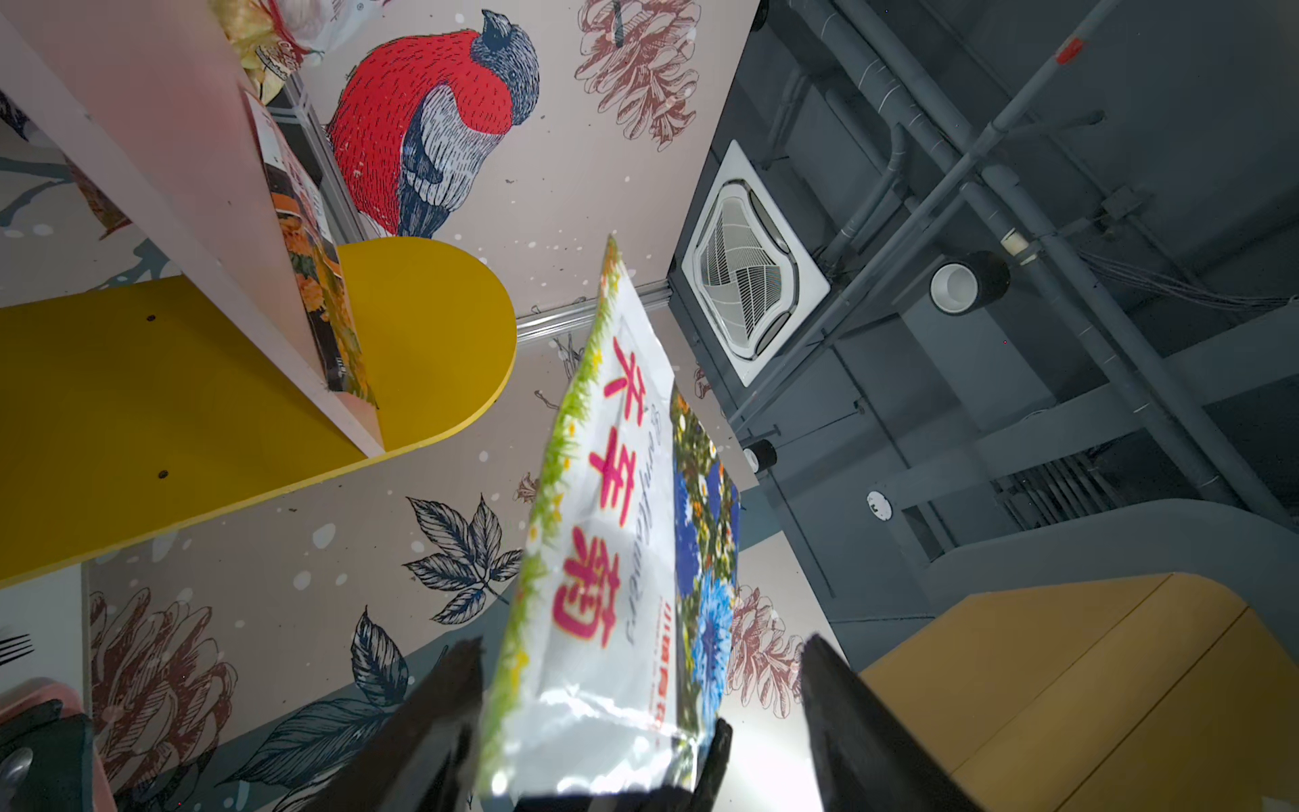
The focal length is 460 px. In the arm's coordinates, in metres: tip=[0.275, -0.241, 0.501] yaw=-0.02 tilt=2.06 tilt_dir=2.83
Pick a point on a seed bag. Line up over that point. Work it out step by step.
Seed bag: pixel (616, 649)
Where the gripper would land: (620, 667)
Gap right in the picture ~ -0.003 m
Gap up in the picture ~ -0.001 m
Picture right, in the arm's axes = (cos(yaw), sin(yaw)) = (cos(-0.02), sin(-0.02)) = (1.000, -0.020)
Picture up, in the arm's axes = (-sin(yaw), cos(yaw)) = (0.020, 1.000)
Move = gap right * picture right + gap up * picture up = -0.003 * (1.000, -0.020) + (-0.001) * (0.020, 1.000) = (-0.003, -0.001) m
Target = tip + move = (0.275, -0.241) + (-0.003, -0.001) = (0.272, -0.242) m
Length of the move = sqrt((-0.003)**2 + (-0.001)**2) = 0.003 m
Lined up before moving (within 0.02 m)? 0.003 < 0.02, so yes
